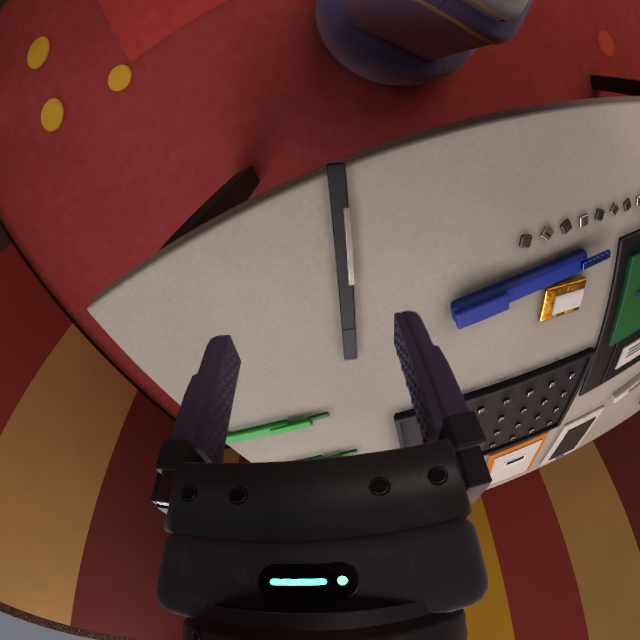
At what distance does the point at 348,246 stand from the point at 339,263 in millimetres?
18

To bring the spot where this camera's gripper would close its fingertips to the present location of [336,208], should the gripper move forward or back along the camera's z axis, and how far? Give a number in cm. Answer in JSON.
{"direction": "forward", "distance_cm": 9.4}

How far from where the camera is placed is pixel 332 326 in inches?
11.94

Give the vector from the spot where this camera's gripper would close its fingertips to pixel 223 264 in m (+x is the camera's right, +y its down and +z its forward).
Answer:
(-0.081, -0.056, 0.126)

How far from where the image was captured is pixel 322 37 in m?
0.570

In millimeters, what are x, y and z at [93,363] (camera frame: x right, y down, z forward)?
(-1090, 209, 1191)

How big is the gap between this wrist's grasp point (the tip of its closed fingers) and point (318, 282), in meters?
0.147

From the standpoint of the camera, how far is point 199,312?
0.287m

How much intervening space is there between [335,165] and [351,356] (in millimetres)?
192

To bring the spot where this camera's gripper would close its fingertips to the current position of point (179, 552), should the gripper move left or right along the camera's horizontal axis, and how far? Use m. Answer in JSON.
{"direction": "left", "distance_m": 0.027}

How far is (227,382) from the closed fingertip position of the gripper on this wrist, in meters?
0.040

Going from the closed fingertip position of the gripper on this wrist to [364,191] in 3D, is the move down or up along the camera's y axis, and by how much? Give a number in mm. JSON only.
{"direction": "up", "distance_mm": 107}

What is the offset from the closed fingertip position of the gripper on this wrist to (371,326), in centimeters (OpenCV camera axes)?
(5.4, -0.1, 17.5)

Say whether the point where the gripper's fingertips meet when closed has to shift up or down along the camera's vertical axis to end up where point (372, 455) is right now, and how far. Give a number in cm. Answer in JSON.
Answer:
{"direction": "down", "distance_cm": 2.3}

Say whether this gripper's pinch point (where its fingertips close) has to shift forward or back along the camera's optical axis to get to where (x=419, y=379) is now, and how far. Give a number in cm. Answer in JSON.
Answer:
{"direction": "back", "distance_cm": 3.7}

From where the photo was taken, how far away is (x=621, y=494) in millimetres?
665

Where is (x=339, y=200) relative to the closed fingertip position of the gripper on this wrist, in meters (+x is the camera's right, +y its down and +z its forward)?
(0.018, -0.098, 0.090)

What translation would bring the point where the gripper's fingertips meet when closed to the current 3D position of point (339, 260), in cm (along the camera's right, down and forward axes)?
(1.9, -5.7, 12.2)

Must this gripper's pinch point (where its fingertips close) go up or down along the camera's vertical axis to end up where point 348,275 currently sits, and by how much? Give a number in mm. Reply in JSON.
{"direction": "up", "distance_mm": 46}
